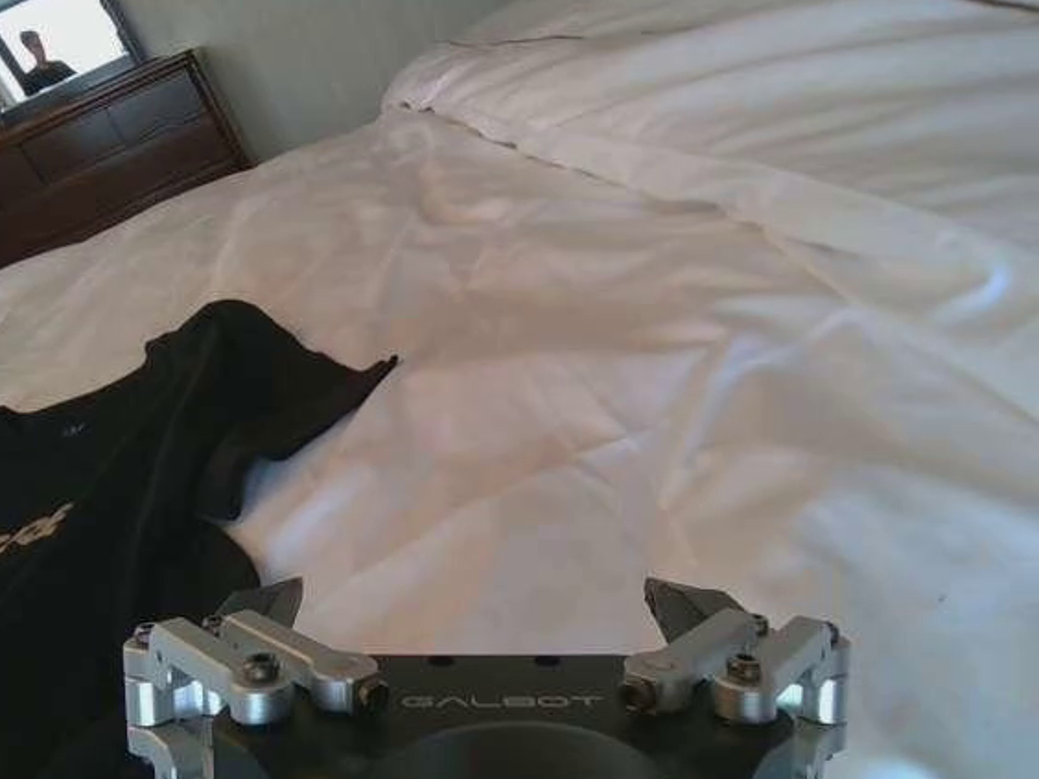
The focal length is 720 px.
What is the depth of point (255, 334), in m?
0.636
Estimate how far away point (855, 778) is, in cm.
21.2
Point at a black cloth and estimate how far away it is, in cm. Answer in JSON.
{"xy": [54, 70], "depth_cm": 304.9}
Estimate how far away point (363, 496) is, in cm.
40.9
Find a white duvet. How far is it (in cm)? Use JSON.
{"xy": [689, 251], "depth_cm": 49.3}
